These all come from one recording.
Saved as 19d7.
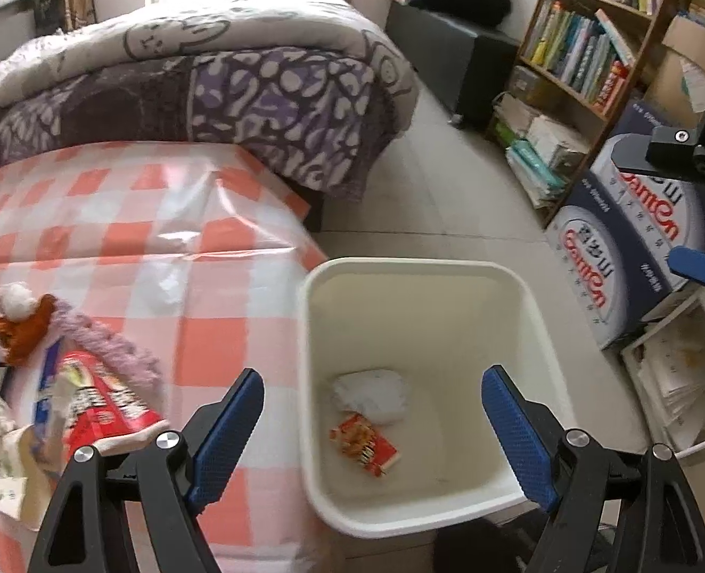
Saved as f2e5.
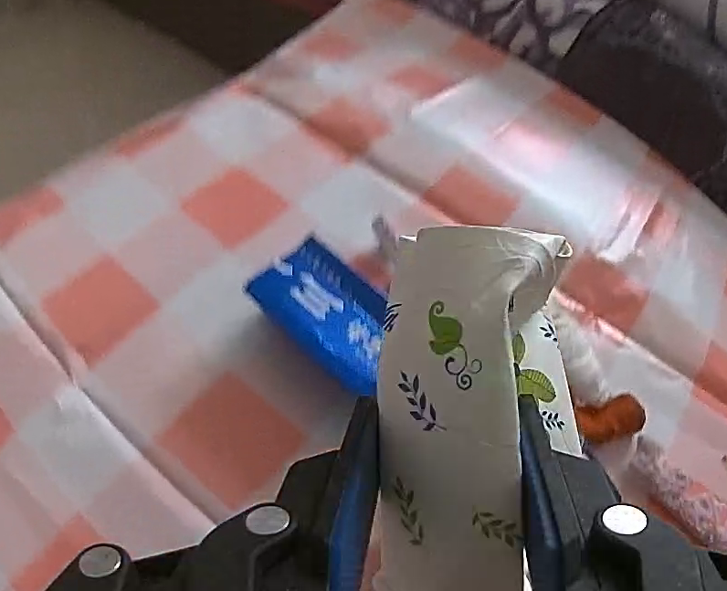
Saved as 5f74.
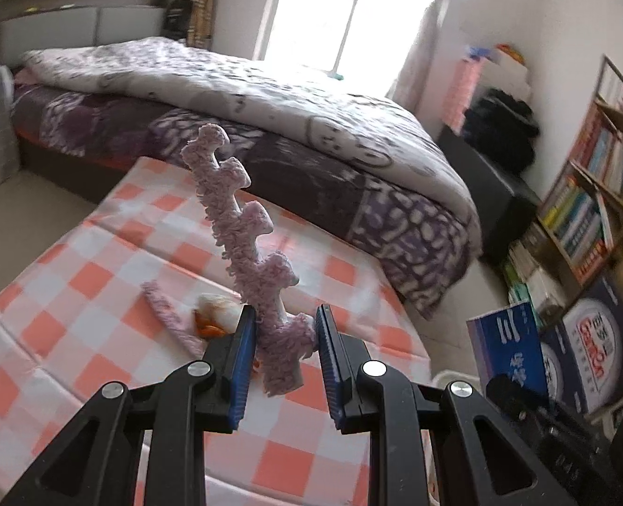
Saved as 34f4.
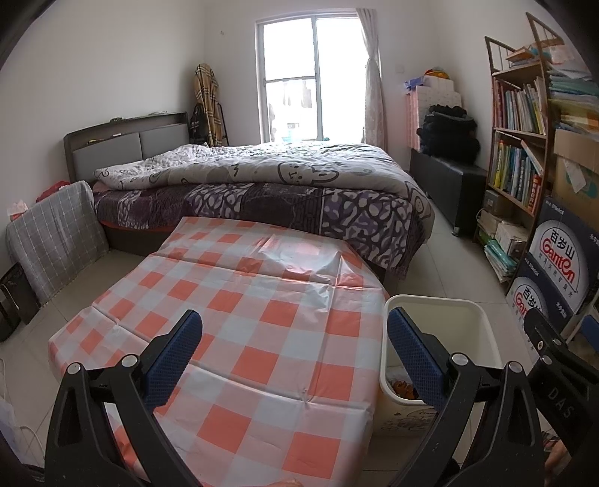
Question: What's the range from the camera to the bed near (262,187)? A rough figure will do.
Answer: About 774 millimeters from the camera.

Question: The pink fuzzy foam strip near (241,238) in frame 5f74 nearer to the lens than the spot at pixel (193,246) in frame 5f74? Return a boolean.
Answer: True

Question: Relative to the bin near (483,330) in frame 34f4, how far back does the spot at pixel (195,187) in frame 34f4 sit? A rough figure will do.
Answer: About 566 millimeters.

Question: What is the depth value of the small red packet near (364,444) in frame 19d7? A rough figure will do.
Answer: Around 399 millimeters.

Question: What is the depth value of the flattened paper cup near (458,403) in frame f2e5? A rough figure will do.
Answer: Roughly 103 millimeters from the viewpoint.

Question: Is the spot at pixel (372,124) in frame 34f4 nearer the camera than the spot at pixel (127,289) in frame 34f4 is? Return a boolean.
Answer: False

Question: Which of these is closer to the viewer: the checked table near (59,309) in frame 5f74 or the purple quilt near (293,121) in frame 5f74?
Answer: Looks like the checked table.

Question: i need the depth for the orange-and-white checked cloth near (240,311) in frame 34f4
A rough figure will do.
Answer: 401 millimeters, roughly.

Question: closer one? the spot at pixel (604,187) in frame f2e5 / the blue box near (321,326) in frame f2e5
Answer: The blue box near (321,326) in frame f2e5 is in front.

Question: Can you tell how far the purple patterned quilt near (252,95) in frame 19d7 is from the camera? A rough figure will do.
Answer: 393 millimeters, roughly.

